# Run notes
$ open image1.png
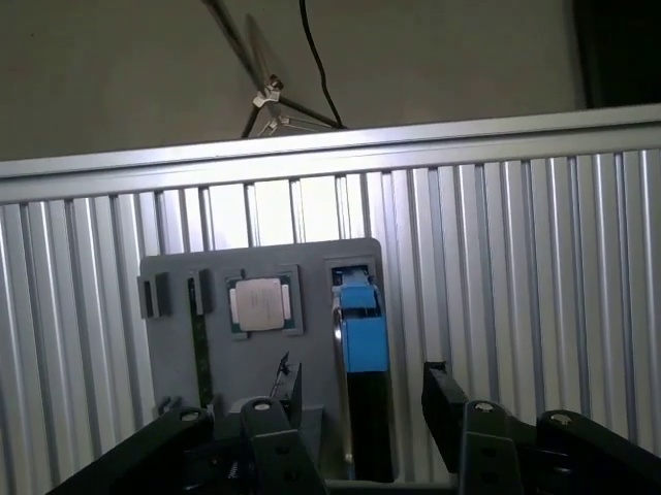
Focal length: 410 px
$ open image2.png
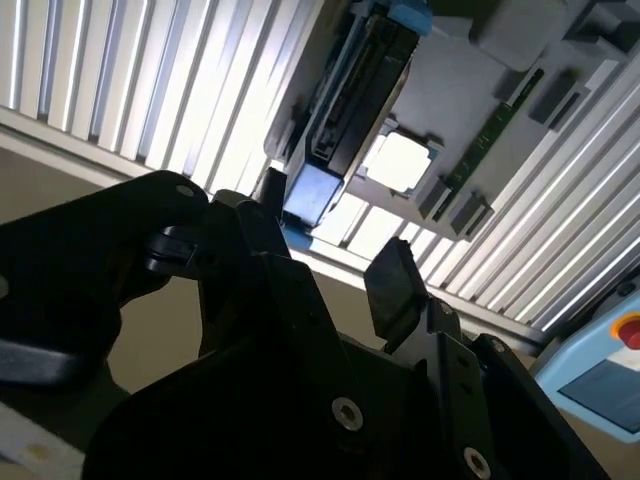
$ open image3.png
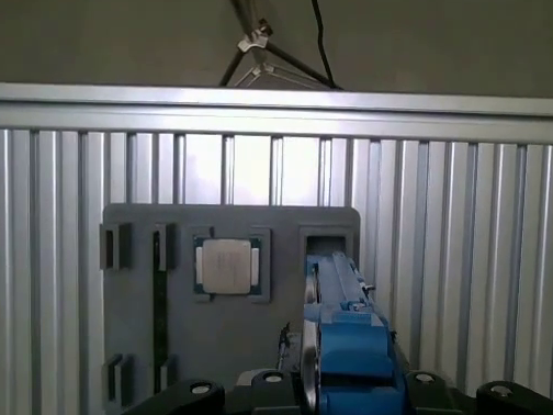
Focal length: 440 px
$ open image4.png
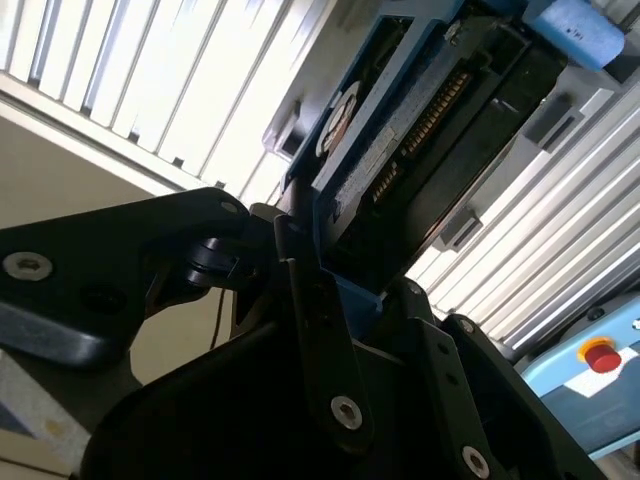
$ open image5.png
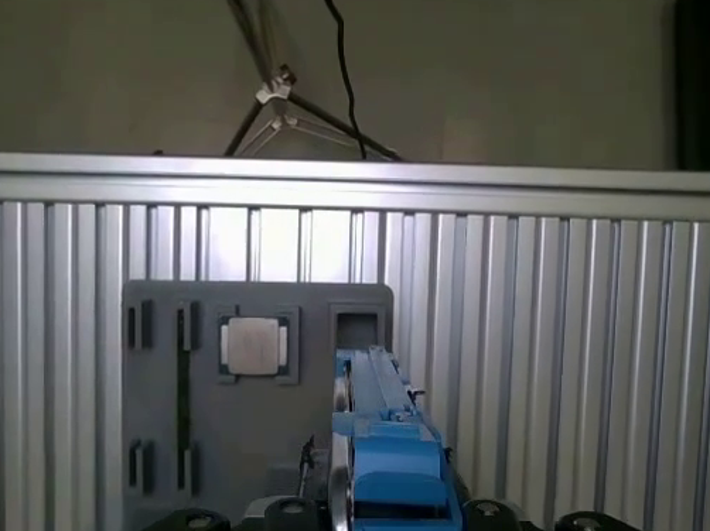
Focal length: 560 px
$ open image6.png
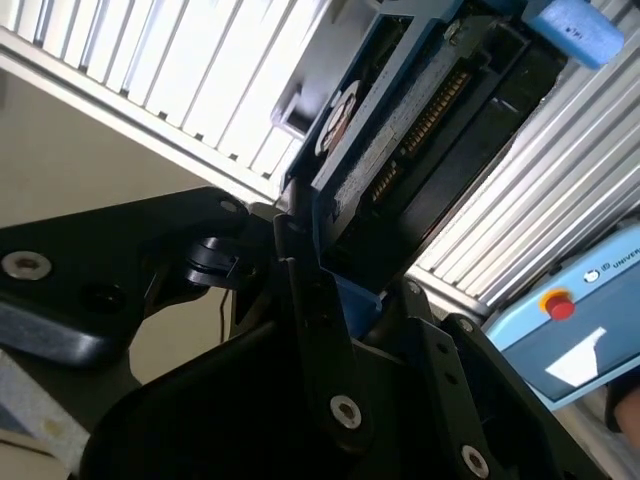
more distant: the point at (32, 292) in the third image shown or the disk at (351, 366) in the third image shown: the point at (32, 292) in the third image shown
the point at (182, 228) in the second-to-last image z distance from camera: 42.5 centimetres
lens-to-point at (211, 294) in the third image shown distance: 34.4 centimetres
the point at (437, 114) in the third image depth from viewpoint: 34.6 centimetres
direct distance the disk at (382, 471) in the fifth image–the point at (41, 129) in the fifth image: 136.0 centimetres
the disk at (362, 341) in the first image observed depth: 19.7 centimetres
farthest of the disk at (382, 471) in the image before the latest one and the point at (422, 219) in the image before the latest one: the point at (422, 219) in the image before the latest one
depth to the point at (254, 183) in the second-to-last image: 42.8 centimetres
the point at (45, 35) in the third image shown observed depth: 121.0 centimetres
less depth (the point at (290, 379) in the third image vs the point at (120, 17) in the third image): the point at (290, 379) in the third image
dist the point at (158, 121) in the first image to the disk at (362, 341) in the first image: 117.0 centimetres
